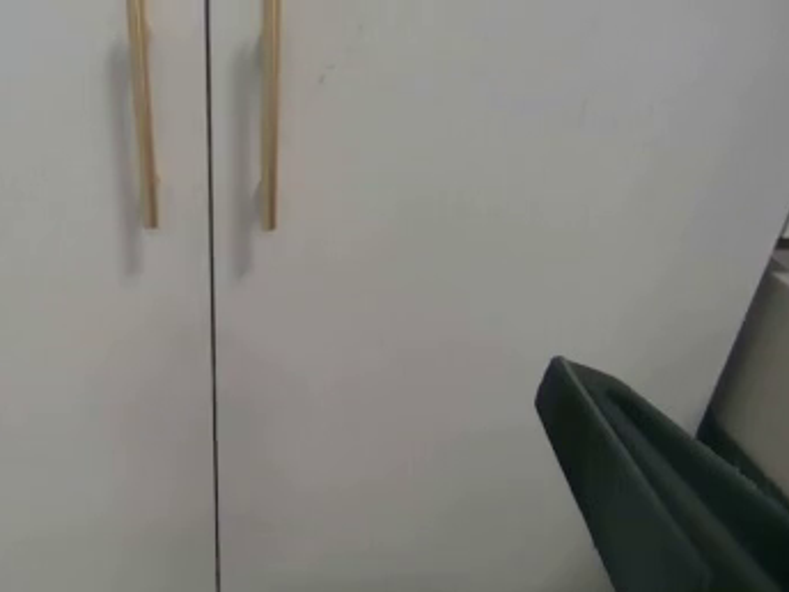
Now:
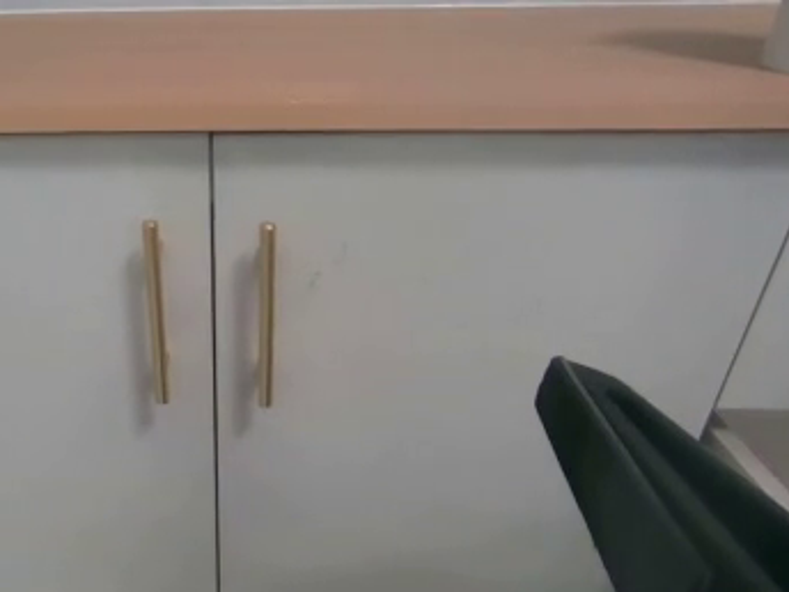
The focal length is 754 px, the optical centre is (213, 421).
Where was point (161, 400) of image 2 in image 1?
[151, 227]
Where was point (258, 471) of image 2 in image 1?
[259, 325]
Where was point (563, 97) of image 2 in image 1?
out of view
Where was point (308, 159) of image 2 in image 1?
out of view
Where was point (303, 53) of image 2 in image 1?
out of view
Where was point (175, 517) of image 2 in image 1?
[167, 386]
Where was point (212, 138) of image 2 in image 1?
out of view
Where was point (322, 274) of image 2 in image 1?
[333, 65]
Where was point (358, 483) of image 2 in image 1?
[373, 339]
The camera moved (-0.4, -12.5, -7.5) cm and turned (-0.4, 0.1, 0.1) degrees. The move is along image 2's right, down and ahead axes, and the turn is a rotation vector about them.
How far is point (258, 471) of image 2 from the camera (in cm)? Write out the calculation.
Match in image 1: (259, 325)
Lens distortion: small
With the camera's turn undone = (259, 325) rotated by (0.4, -0.1, -0.1) degrees = (258, 320)
Disparity in y = 320 - 471 = -151 px
Pixels from centre = 320 - 421 = -101 px
Depth = (focal length * move down - pixels from centre * move ahead) / disparity = (754 * (-12.5) - (-101) * (-7.5)) / (-151) = (-9425 - 757.5) / (-151) = -10182.5 / (-151) = 67.4 cm
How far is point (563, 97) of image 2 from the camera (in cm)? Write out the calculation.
Match in image 1: out of view, so can't triangulate
Depth by eye: about 49.3 cm
